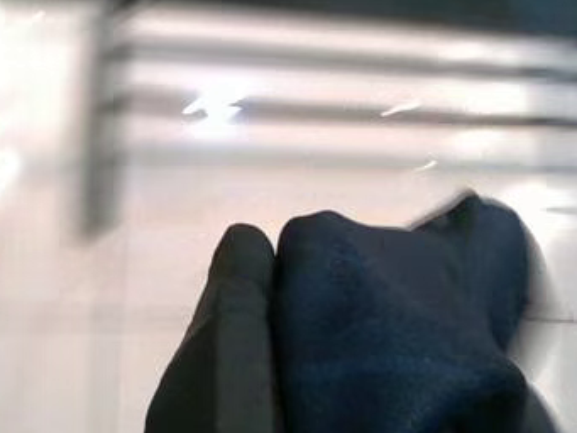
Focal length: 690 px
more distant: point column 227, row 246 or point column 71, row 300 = point column 71, row 300
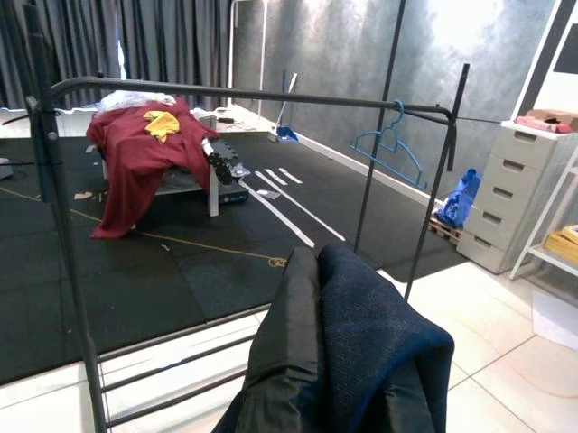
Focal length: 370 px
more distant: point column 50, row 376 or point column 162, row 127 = point column 162, row 127
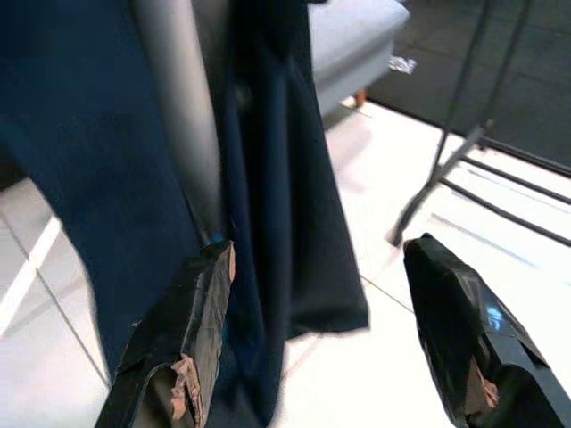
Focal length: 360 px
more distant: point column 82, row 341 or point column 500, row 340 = point column 82, row 341
